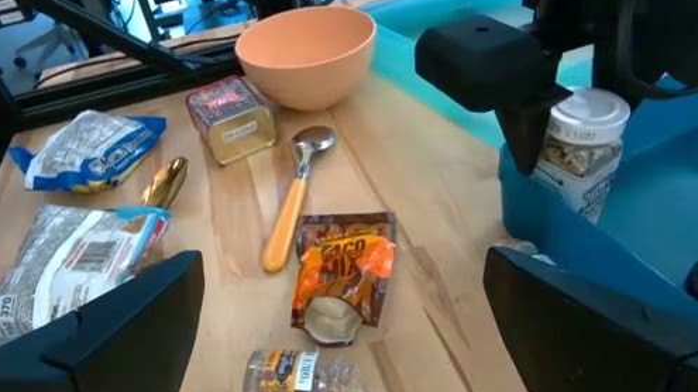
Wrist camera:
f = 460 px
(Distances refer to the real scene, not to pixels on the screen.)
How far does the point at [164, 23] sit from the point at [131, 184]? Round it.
approx. 263 centimeters

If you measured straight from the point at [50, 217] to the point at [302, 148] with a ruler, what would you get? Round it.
approx. 22 centimeters

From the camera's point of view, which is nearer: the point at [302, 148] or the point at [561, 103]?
the point at [561, 103]

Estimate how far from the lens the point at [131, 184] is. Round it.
approx. 44 centimeters

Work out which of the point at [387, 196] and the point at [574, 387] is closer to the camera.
the point at [574, 387]

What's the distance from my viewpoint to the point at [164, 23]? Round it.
approx. 268 centimeters

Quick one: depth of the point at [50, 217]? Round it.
approx. 33 centimeters

